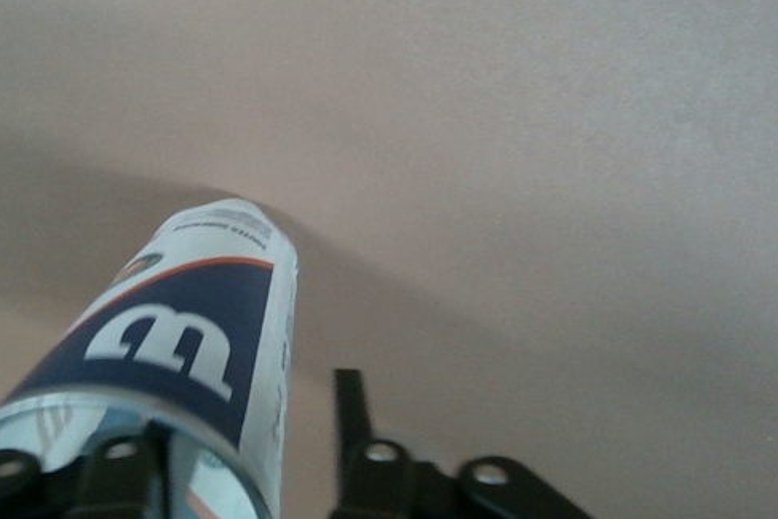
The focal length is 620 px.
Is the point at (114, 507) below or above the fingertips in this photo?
below
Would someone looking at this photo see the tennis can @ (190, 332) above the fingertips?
yes
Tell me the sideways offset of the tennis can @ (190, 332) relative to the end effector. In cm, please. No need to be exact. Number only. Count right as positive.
-2
